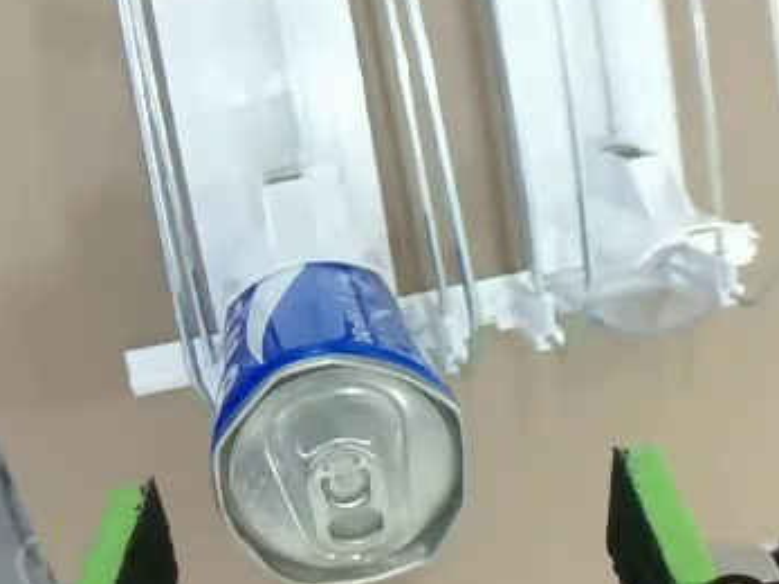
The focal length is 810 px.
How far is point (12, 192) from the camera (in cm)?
26.8
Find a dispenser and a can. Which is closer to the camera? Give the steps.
Dispenser: pixel (288, 19), depth ≈ 26.4 cm
Can: pixel (333, 436), depth ≈ 15.2 cm
Compare the depths: 15.2 < 26.4
Closer: can
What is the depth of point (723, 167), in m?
0.305
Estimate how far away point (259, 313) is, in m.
0.187
